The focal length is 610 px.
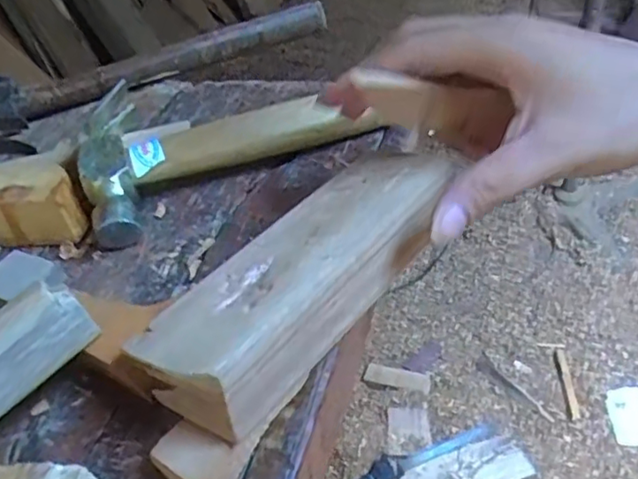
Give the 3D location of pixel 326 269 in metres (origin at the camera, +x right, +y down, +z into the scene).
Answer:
(0.003, 0.012, 0.252)

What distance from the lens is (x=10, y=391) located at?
25.1 centimetres

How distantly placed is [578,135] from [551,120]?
13 millimetres

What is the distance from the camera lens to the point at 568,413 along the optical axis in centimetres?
124.5

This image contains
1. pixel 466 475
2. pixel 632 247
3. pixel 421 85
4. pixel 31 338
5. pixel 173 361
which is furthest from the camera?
pixel 632 247

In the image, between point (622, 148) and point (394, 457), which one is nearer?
point (622, 148)

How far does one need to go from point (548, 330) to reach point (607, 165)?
122.9 cm

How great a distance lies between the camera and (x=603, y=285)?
1511 millimetres

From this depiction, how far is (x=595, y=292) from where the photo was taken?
149.0cm

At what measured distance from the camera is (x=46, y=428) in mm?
273

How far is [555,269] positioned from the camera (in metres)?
1.557

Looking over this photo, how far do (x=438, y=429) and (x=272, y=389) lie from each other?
1065mm

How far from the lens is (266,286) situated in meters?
0.254

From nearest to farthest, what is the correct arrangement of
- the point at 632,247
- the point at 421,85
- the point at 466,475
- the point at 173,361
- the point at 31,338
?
1. the point at 173,361
2. the point at 31,338
3. the point at 421,85
4. the point at 466,475
5. the point at 632,247

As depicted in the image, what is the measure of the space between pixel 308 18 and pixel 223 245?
1.074ft

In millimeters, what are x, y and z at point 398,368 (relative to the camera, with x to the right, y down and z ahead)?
(178, 289, 1356)

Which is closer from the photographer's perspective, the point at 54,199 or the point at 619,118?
the point at 619,118

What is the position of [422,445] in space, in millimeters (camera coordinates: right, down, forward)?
(203, 404, 1190)

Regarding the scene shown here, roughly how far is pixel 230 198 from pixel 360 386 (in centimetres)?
101.7

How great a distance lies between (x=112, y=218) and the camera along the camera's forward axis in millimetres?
348

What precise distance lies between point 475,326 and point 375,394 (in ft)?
1.054

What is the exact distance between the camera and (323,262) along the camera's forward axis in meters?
0.256

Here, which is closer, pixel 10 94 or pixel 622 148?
pixel 622 148
